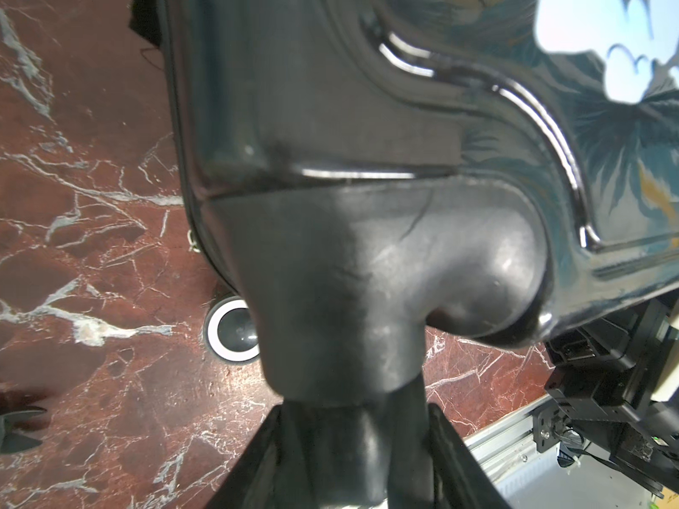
1. Which is closest to the camera between pixel <567, 419> and pixel <103, 362>?
The closer one is pixel <103, 362>.
2. please estimate depth for pixel <593, 430>
Roughly 16.7 inches from the viewpoint.
3. As seen in the photo, which lies farther from the camera: pixel <568, 483> or pixel <136, 236>?
Pixel <568, 483> is more distant.
4. Need depth of pixel <623, 364> from the camera.
I'd estimate 7.9 inches.
5. Could you tell me how far apart pixel <623, 364> and pixel <136, 236> really are?
I get 15.3 inches.
6. Camera-to-pixel <192, 438> range?
I'd say 10.7 inches.
7. dist pixel <593, 430> to pixel <567, 419>?
It comes to 1.8 inches.
